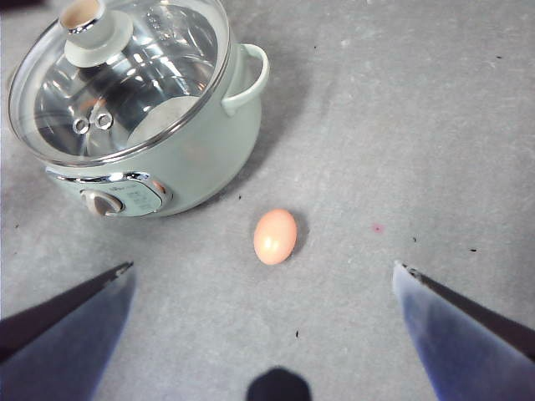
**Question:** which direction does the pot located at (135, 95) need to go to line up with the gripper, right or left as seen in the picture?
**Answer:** Right.

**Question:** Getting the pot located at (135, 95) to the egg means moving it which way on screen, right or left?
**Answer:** Right.

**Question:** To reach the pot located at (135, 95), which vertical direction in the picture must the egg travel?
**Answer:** Up.

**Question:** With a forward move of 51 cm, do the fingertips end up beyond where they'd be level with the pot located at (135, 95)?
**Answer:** Yes.

